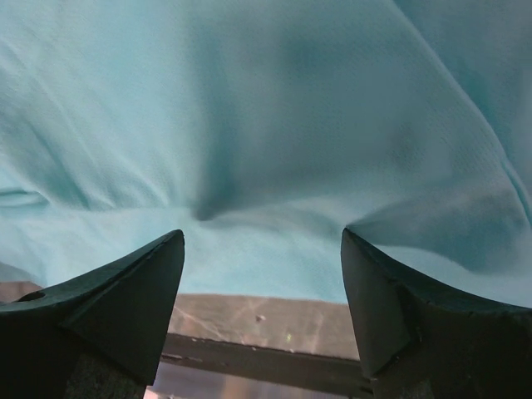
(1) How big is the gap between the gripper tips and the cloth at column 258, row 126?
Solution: Around 2.1in
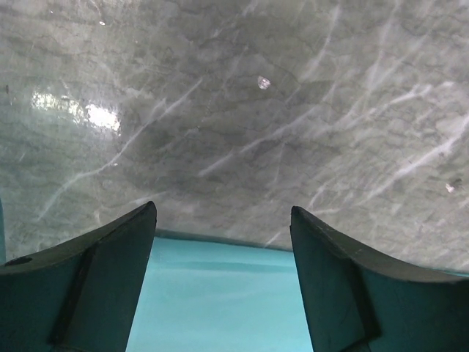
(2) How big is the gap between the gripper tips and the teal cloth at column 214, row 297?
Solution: Around 4.7in
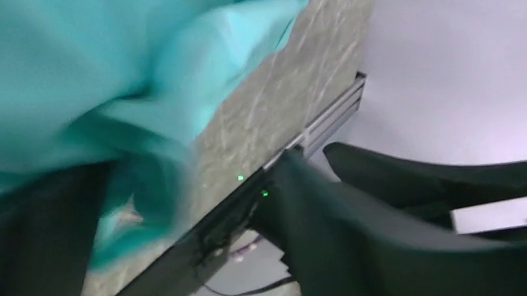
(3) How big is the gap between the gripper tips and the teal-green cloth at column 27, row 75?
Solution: Around 2.6in
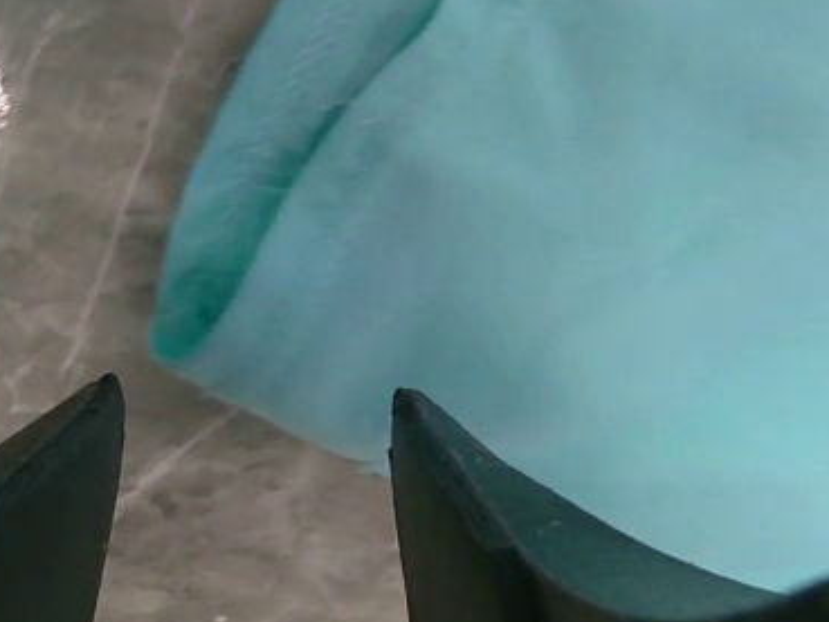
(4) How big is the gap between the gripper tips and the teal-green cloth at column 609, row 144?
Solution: Around 3.5in
